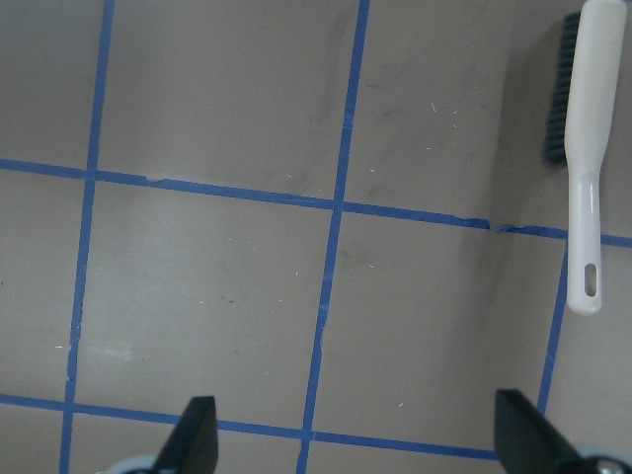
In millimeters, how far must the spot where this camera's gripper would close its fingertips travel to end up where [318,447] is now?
353

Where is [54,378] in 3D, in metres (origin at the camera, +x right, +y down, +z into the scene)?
(-0.268, 0.143, 0.466)

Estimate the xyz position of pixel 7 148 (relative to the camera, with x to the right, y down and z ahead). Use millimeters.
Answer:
(-303, -88, 446)

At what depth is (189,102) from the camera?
0.44 m

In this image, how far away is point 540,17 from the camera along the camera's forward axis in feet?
1.44

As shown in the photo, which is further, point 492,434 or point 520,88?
point 492,434

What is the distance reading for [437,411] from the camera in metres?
0.47

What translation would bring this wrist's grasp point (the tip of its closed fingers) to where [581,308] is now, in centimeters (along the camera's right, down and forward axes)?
(20.4, 0.0, 21.4)

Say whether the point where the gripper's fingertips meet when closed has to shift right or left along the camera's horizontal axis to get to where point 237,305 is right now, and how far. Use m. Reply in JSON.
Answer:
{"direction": "left", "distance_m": 0.092}

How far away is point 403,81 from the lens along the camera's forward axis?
0.44m

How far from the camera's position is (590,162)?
15.71 inches

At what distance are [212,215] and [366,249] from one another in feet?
0.51

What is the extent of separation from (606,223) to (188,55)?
44.4 cm

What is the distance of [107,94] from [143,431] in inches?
13.39

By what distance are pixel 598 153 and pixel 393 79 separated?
195mm

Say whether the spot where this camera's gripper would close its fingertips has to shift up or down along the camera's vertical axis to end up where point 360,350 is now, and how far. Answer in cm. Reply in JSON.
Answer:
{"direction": "down", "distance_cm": 5.6}

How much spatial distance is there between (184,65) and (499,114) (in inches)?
12.17

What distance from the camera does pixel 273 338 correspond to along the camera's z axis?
464mm

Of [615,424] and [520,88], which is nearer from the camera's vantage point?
[520,88]

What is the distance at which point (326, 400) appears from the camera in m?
0.47

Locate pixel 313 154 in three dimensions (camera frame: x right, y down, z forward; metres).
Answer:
(-0.004, -0.082, 0.449)

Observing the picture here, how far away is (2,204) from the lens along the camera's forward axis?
1.477 ft

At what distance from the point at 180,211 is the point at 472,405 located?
1.169ft

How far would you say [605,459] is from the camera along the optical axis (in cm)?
10.1
